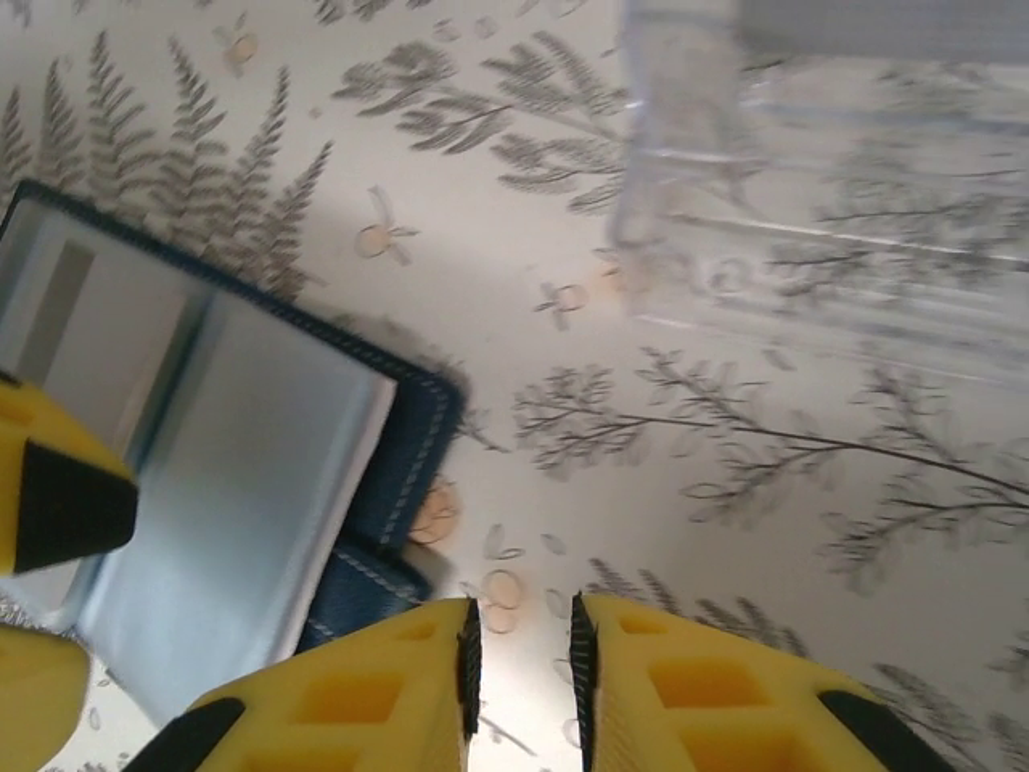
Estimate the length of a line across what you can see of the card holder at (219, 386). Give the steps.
Actual span ~ 9.6 cm
Edges: (97, 650), (269, 296)
Span in pixels = sqrt((269 - 97)**2 + (650 - 296)**2) = 394 px
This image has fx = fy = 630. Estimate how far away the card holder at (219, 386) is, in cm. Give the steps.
Distance from the camera = focal length * actual span / span in pixels = 630 * 9.6 / 394 = 15.4 cm
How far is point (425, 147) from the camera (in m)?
0.152
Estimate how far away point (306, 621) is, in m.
0.134
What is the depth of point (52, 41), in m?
0.197
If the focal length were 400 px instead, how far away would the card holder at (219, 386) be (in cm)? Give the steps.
Distance from the camera = focal length * actual span / span in pixels = 400 * 9.6 / 394 = 9.7 cm
